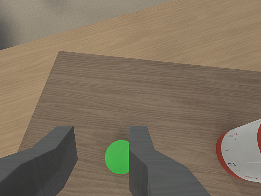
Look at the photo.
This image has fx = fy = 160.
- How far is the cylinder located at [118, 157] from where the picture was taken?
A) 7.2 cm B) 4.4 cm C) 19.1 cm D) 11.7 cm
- C
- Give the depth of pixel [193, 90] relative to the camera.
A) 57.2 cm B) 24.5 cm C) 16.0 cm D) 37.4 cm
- B
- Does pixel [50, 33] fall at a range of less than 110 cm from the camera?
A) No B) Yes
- B
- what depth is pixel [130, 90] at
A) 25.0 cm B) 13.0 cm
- A
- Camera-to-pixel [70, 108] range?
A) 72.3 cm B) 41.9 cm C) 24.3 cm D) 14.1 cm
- C
